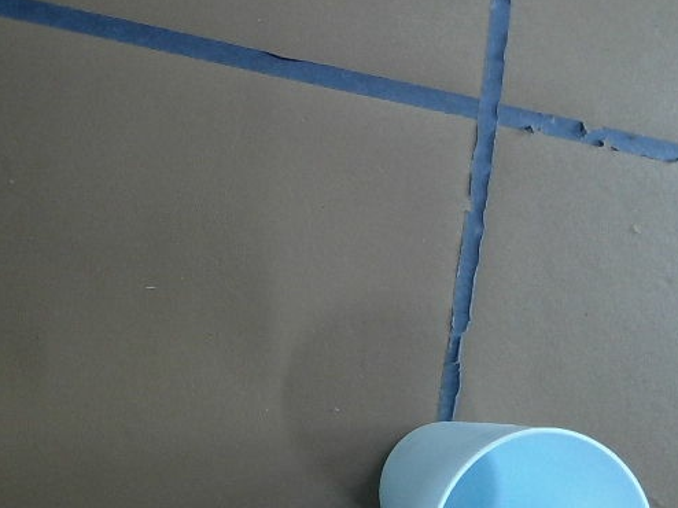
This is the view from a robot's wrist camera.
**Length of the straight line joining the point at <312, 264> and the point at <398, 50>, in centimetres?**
About 10.6 cm apart.

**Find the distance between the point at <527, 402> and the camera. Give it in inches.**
Around 11.5 in.

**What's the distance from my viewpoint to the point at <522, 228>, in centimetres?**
It's 29.9 cm away.

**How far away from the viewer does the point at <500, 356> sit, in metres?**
0.290 m, roughly.

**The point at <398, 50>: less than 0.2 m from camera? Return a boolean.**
false

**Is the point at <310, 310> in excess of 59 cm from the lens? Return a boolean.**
false

